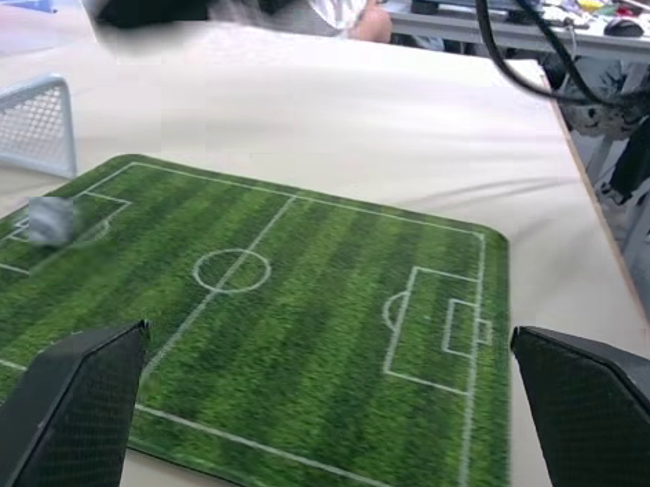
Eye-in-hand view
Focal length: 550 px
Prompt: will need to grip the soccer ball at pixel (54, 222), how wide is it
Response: 19 millimeters

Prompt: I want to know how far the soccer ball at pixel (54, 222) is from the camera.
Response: 245 millimeters

